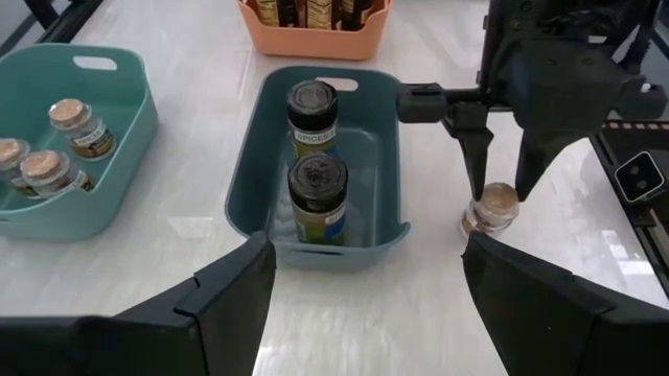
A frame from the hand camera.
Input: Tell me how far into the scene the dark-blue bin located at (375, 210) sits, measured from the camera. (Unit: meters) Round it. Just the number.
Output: 0.35
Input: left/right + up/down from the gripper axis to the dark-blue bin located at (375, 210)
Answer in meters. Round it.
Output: right 0.03, then down 0.08
